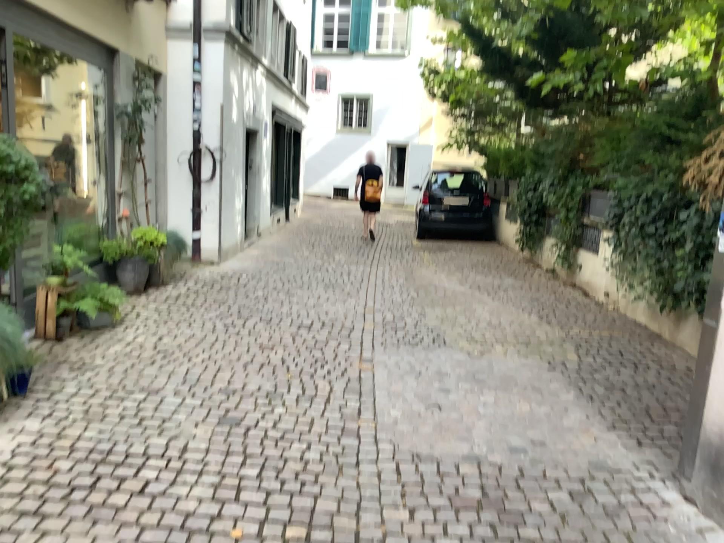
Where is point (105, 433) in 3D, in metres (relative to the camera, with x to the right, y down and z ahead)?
(-1.27, 0.81, 3.02)

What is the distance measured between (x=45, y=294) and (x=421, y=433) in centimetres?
289

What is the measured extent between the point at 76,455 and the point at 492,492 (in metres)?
1.92

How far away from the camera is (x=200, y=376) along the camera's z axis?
12.9 feet

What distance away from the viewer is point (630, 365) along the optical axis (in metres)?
4.76

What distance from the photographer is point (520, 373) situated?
4.39m

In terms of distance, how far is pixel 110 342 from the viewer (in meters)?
4.45

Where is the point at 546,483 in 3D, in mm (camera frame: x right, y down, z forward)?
(895, 999, 2828)

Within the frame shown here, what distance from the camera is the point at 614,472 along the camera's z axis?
2.94 meters

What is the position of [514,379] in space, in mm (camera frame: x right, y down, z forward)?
(1128, 763, 4266)

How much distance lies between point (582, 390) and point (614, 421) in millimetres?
525

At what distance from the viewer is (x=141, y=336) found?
4645mm

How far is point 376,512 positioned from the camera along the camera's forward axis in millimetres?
2523

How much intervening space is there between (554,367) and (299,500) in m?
2.67

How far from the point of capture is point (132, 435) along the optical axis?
3.02 metres

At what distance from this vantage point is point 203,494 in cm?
255

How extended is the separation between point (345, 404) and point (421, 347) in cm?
140
